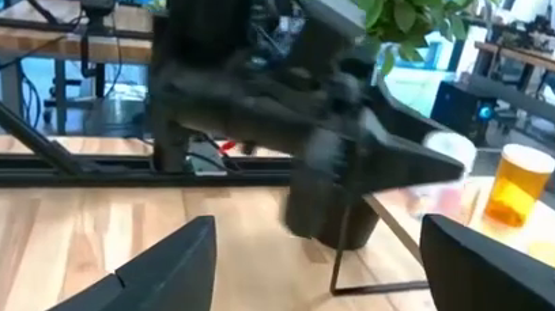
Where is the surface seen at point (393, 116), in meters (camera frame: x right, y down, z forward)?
(0.081, -0.027, 0.306)

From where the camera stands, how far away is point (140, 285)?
6.9cm

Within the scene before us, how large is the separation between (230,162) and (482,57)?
366.9 centimetres

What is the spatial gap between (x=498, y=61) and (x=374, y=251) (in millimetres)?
3675

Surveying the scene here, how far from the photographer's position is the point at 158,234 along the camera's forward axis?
56.5cm

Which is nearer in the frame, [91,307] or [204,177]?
[91,307]

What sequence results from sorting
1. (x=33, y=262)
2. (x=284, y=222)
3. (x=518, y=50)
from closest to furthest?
(x=284, y=222) → (x=33, y=262) → (x=518, y=50)

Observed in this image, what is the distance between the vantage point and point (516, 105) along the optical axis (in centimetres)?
334.7

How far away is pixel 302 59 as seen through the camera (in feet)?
0.891

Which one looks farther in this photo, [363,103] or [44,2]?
[44,2]

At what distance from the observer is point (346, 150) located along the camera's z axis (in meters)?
0.251

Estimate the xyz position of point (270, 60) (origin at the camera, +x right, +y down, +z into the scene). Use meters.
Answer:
(-0.005, -0.061, 0.287)

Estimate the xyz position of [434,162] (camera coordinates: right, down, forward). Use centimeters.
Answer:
(9.6, 0.4, 26.8)

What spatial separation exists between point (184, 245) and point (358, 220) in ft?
1.655

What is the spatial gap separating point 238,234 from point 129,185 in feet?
0.634

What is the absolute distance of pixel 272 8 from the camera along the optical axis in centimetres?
29.7

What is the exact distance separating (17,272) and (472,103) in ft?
11.498

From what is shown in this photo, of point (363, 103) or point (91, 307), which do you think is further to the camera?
point (363, 103)

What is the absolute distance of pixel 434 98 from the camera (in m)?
3.823

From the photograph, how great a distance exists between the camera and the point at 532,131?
3.530m

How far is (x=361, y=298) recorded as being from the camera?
503 millimetres

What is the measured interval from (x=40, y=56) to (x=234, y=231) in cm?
132.4

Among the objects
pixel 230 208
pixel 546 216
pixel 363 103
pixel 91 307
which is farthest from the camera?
pixel 230 208
